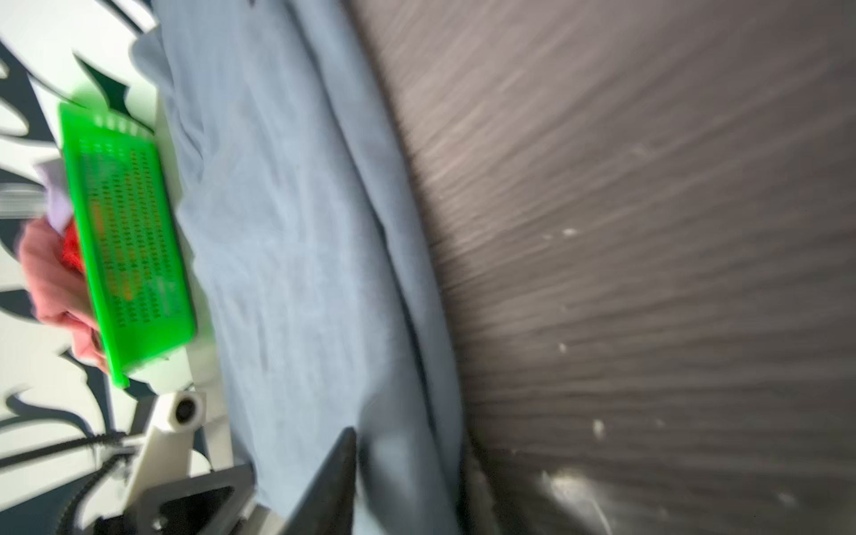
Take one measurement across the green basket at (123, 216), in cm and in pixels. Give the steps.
Physical size ≈ 36.2 cm
Edges: (98, 111), (154, 357)
Size in the image = √((154 − 98)² + (357 − 111)²) = 252 px
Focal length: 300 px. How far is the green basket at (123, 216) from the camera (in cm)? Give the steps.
Distance from the camera = focal length × physical size ÷ size in the image = 300 × 36.2 ÷ 252 = 43.1 cm
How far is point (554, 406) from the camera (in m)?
0.07
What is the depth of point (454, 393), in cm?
8.6
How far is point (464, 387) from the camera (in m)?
0.09
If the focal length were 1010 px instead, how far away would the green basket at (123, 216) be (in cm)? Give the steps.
Distance from the camera = focal length × physical size ÷ size in the image = 1010 × 36.2 ÷ 252 = 145.1 cm
